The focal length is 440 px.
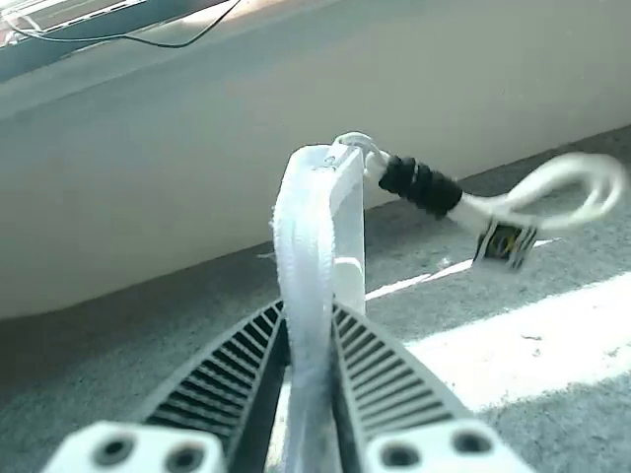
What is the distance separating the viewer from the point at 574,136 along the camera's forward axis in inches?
21.84

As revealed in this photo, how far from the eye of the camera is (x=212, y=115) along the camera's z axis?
0.477m

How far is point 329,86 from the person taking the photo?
0.479 metres

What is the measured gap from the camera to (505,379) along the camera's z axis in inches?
12.42

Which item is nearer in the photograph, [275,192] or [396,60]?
[396,60]

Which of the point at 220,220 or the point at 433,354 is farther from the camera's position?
the point at 220,220

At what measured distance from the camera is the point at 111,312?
534 mm

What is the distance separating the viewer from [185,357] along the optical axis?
429mm

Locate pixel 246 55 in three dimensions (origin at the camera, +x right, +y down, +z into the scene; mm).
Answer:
(-69, -181, 450)

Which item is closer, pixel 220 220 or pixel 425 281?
pixel 425 281

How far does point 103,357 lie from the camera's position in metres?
0.468

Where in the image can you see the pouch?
(314,256)

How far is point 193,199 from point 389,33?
28.2 centimetres

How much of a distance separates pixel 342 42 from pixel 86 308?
0.437m

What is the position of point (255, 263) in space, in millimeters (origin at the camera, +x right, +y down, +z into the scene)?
(-71, 34, 533)

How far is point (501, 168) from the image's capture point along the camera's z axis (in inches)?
21.78

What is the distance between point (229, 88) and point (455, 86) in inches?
9.77

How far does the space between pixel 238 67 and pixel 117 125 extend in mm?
140
